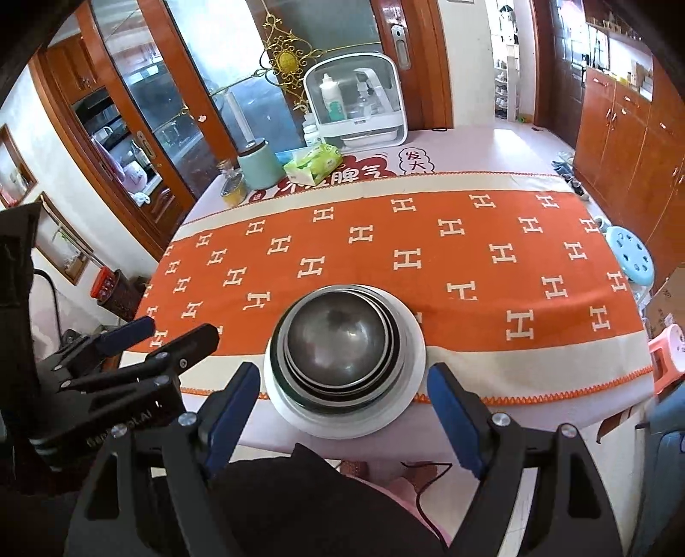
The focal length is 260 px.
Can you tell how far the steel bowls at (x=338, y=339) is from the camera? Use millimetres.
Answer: About 291mm
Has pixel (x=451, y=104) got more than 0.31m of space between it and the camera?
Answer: Yes
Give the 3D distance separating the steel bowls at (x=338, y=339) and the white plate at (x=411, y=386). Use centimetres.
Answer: About 11.0cm
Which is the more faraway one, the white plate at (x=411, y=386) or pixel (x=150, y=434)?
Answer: The white plate at (x=411, y=386)
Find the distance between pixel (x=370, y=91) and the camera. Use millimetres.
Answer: About 552mm
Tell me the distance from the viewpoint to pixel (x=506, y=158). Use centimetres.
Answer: About 54.4cm
